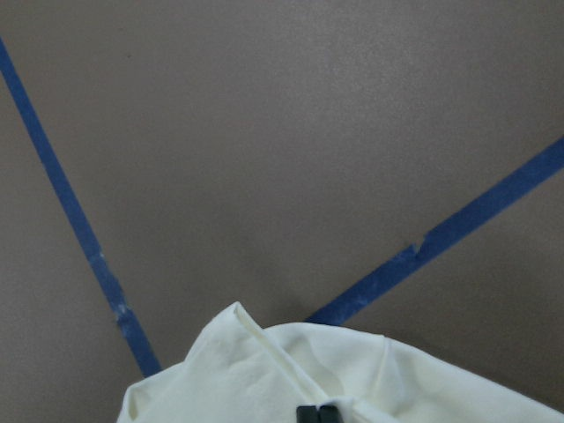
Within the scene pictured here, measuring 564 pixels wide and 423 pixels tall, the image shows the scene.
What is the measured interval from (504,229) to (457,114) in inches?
2.11

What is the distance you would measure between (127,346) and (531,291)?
7.19 inches

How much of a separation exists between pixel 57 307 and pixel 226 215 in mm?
108

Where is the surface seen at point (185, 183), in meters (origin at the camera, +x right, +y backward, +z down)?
(-0.051, -0.213, -0.014)

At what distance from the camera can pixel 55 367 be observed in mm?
213

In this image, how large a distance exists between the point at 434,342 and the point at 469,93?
10.7cm

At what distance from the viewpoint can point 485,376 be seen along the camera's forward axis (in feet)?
0.50

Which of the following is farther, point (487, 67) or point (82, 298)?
point (82, 298)

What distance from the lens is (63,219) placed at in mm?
232

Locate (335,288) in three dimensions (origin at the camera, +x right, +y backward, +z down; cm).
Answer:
(2.3, -17.8, 3.4)

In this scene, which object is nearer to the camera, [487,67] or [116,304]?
[487,67]

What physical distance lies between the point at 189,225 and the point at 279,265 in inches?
2.08

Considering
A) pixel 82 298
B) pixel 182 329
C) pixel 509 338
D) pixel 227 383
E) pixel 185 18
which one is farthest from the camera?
pixel 185 18

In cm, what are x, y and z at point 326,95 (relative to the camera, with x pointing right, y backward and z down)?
(2.1, -20.0, -5.6)

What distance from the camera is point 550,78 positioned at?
0.17m

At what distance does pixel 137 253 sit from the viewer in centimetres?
21.3

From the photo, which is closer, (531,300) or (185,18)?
(531,300)

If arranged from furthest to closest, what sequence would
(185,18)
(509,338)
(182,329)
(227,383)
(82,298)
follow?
(185,18), (82,298), (182,329), (227,383), (509,338)

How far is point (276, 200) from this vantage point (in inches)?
7.71

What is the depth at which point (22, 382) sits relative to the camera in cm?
21.7

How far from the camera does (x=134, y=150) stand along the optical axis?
0.23 meters

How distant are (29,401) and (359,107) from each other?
0.745 feet

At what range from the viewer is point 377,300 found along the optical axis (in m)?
0.17
